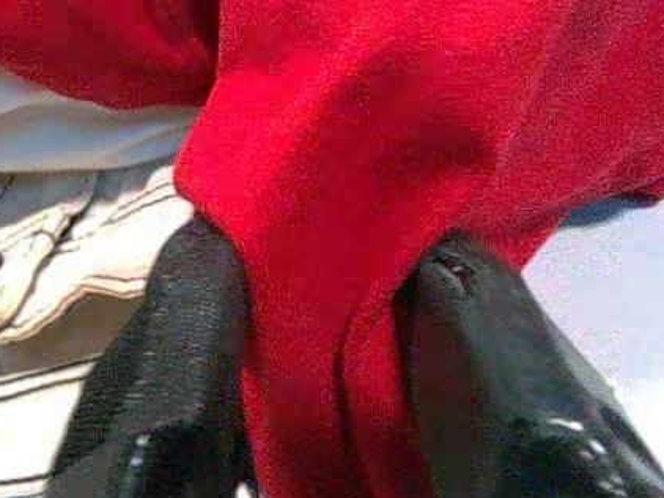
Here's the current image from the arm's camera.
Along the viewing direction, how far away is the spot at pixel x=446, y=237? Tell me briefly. Approximately 8.9 cm.
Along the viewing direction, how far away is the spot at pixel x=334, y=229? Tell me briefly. Approximately 8.5 cm.
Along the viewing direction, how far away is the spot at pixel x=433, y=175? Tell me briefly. Approximately 8.4 cm.
